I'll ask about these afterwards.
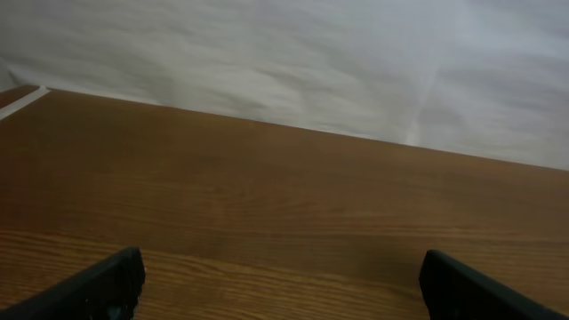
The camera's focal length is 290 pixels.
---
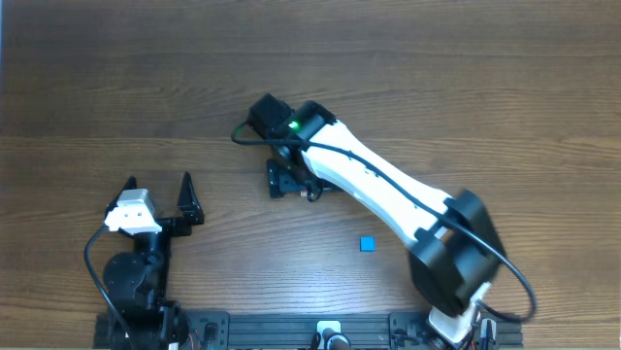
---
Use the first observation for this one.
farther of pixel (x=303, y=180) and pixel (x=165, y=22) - pixel (x=165, y=22)
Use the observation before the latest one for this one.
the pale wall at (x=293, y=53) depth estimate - 22.6 in
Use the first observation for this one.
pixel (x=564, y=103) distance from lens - 23.0 in
